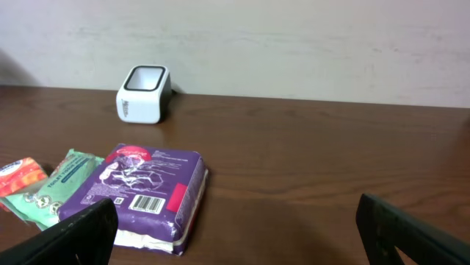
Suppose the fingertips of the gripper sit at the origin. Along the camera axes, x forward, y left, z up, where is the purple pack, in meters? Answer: (0.167, 0.090, -0.018)
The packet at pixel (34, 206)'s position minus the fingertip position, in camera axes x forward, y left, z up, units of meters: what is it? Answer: (0.158, 0.212, -0.045)
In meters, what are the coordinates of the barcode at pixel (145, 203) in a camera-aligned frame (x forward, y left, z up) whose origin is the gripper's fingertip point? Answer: (0.139, 0.086, -0.036)
